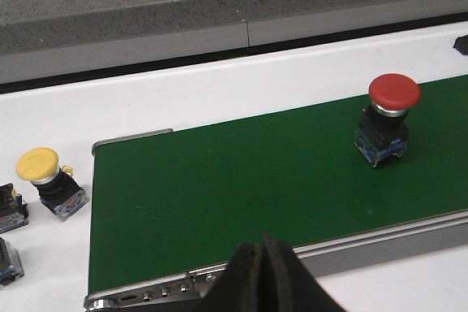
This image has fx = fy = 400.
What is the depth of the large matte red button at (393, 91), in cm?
29.0
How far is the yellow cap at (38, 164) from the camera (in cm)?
36.0
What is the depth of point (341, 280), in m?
0.37
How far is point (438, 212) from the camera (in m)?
0.32
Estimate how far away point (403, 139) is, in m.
0.33
